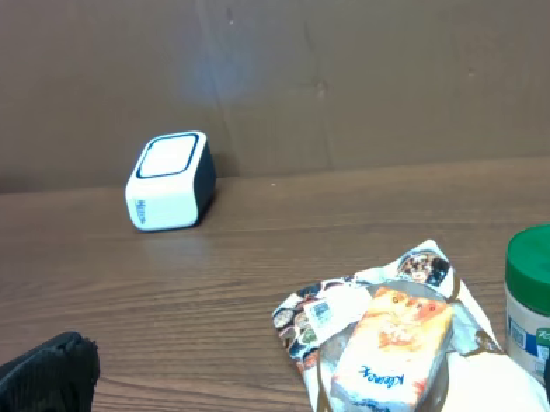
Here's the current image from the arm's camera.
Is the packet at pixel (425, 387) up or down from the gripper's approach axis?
To aim directly at the packet at pixel (425, 387), the end effector must shift, in its own frame, down.

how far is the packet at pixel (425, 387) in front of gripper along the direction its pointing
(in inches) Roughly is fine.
Moving straight along its axis, the tool tip reaches the level of the packet at pixel (425, 387) after 4 inches.

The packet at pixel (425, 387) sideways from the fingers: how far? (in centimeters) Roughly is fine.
The left-right offset of the packet at pixel (425, 387) with respect to the end effector is 5 centimeters right.

